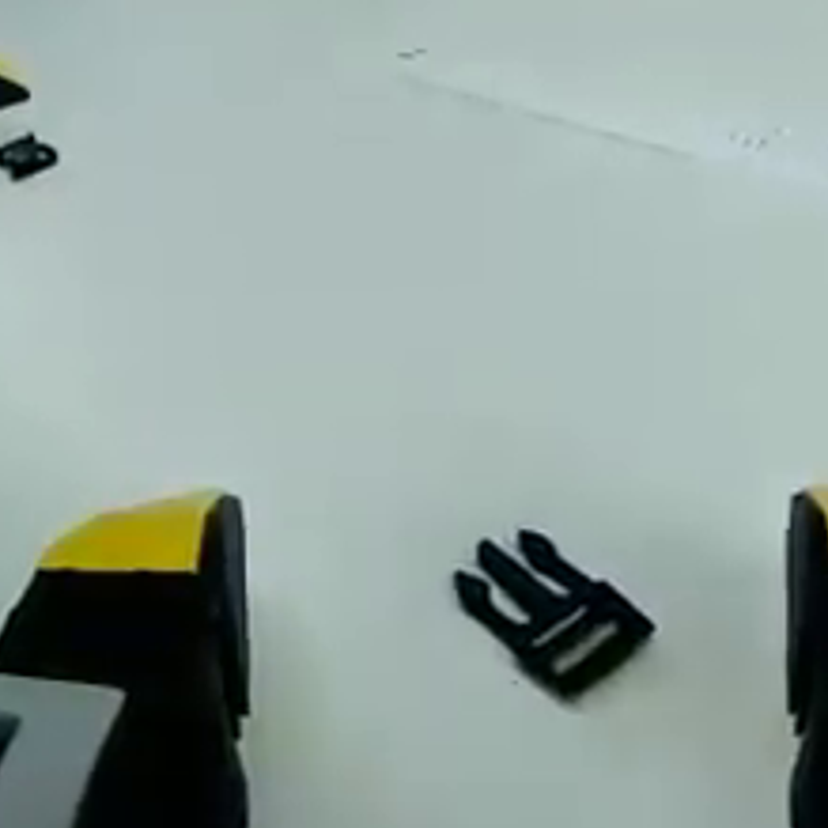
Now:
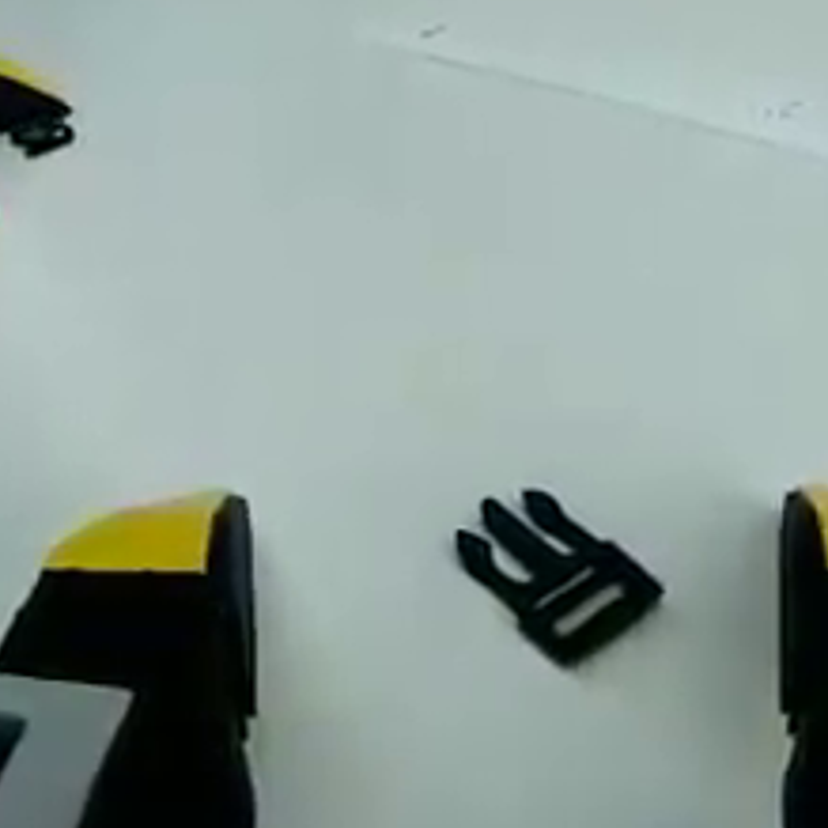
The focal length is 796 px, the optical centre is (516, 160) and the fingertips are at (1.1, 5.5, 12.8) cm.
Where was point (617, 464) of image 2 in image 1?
[609, 503]
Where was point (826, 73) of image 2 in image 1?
[806, 100]
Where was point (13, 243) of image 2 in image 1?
out of view
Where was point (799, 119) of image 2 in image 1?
[777, 147]
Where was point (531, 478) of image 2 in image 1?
[525, 520]
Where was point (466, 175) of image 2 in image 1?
[451, 207]
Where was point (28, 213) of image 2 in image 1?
[1, 229]
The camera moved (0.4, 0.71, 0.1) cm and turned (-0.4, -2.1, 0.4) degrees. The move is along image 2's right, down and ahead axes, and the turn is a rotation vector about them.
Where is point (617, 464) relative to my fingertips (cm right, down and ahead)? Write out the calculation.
Same point in image 1: (609, 503)
Lens distortion: too large to triangulate
Depth ≈ 13.6 cm
Right of the camera ≈ 1.8 cm
Down from the camera ≈ 5.5 cm
Offset = (right, down, depth) - fingertips = (1.8, 5.5, 13.6) - (1.1, 5.5, 12.8) = (0.7, 0.0, 0.8) cm
Between the fingers? maybe
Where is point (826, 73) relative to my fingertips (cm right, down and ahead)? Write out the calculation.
Same point in image 1: (806, 100)
Lens distortion: too large to triangulate
Depth ≈ 33.0 cm
Right of the camera ≈ 13.6 cm
Down from the camera ≈ -3.8 cm
Offset = (right, down, depth) - fingertips = (13.6, -3.8, 33.0) - (1.1, 5.5, 12.8) = (12.5, -9.3, 20.2) cm
Between the fingers? no
